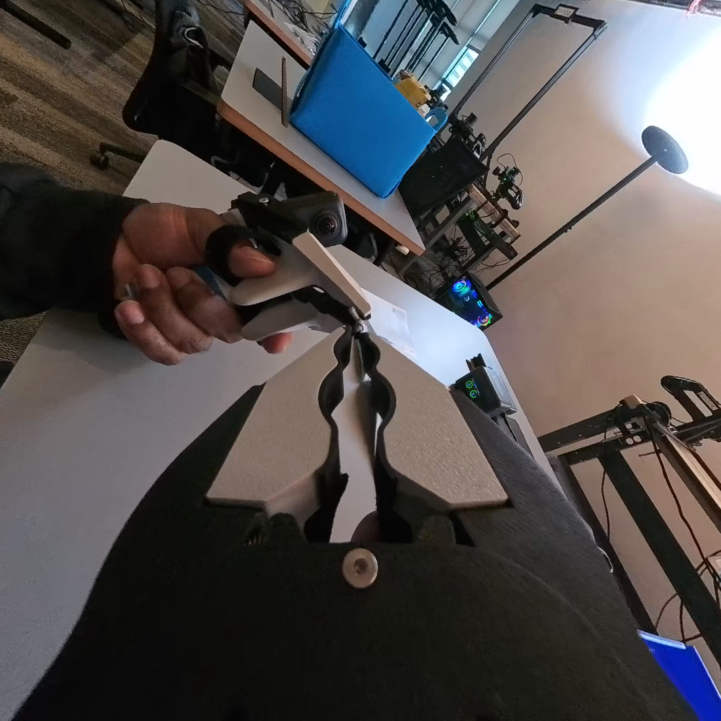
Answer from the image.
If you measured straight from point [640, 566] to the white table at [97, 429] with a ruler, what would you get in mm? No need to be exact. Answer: 2684 mm
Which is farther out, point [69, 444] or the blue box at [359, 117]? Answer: the blue box at [359, 117]
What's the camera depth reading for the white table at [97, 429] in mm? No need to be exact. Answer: 186 mm
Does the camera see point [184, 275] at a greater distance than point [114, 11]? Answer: no
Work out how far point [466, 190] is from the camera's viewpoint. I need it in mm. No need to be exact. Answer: 2445 mm
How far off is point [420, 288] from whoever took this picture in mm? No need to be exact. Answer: 2972 mm
